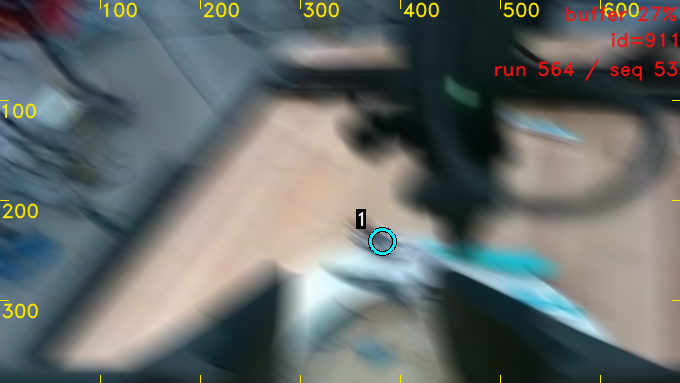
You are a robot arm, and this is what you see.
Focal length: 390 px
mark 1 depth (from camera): 0.428m
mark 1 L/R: Right
